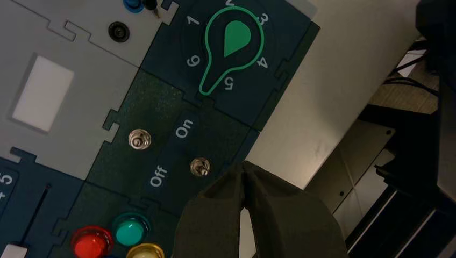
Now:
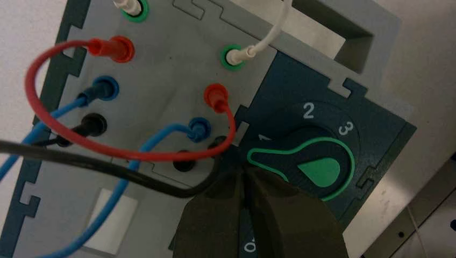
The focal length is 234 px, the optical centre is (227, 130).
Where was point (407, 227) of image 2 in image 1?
[346, 185]
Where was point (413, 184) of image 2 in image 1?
[341, 124]
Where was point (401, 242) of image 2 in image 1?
[341, 200]
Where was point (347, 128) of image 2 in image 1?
[263, 19]
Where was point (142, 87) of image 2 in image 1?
out of view
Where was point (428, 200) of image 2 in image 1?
[363, 160]
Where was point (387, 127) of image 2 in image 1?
[296, 23]
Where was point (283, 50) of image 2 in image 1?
out of view
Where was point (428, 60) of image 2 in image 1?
[347, 10]
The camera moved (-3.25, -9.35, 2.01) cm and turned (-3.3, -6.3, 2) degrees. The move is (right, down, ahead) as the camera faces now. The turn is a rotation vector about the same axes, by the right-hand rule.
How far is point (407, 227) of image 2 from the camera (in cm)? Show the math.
Same point in image 1: (346, 185)
Lens distortion: small
Corrected for the turn = (346, 185) rotated by (3.3, 6.3, -2) degrees = (381, 169)
Disparity in y = 169 − 227 = -58 px
Pixels from centre = 169 − 130 = 39 px
Depth = (focal length × move down − pixels from centre × move ahead) ÷ disparity = (234 × (-9.35) − 39 × 2.01) ÷ (-58) = (-2187.9 − 78.39) ÷ (-58) = -2266.29 ÷ (-58) = 39.1 cm
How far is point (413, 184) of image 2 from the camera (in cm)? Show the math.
Same point in image 1: (341, 124)
Lens distortion: small
Corrected for the turn = (341, 124) rotated by (3.3, 6.3, -2) degrees = (375, 105)
Disparity in y = 105 − 184 = -79 px
Pixels from centre = 105 − 130 = -25 px
Depth = (focal length × move down − pixels from centre × move ahead) ÷ disparity = (234 × (-9.35) − (-25) × 2.01) ÷ (-79) = (-2187.9 − (-50.25)) ÷ (-79) = -2137.65 ÷ (-79) = 27.1 cm
